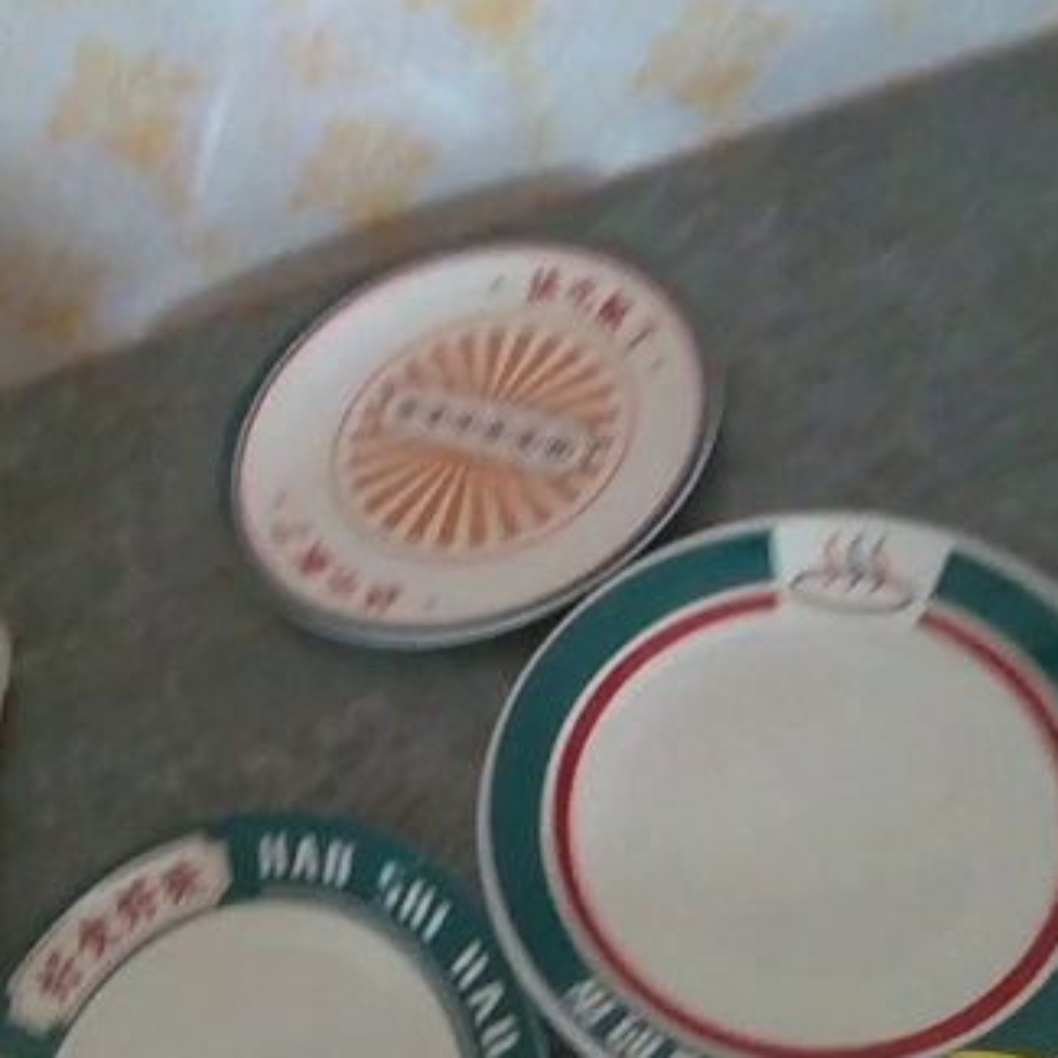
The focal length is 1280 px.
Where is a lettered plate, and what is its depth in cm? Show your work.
Pixel: (489, 424)
Edges: (249, 552), (689, 332)
Apparent size = sqrt((689 - 249)**2 + (552 - 332)**2) = 492 px
Real size ~ 17.1 cm
Depth = focal length * real size / apparent size = 1280 * 17.1 / 492 = 44.5 cm
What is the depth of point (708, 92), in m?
0.499
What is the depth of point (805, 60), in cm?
49.4
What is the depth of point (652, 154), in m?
0.518
